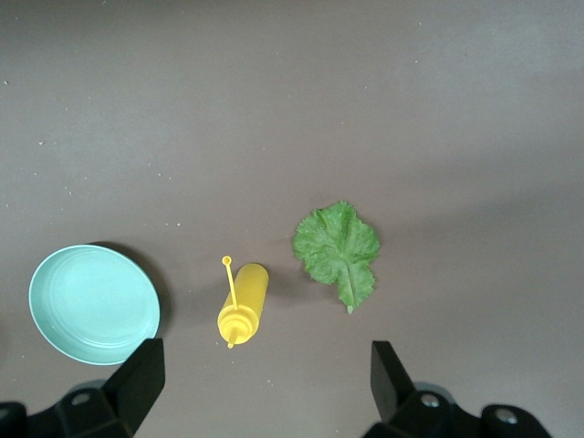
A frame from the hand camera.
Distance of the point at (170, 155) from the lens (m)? 0.500
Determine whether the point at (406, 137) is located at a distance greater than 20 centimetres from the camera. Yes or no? Yes
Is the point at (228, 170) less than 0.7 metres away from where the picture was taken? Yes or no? Yes
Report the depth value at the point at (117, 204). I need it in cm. 51.8
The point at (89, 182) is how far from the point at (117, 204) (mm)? 50
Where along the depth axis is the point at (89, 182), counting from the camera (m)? 0.512
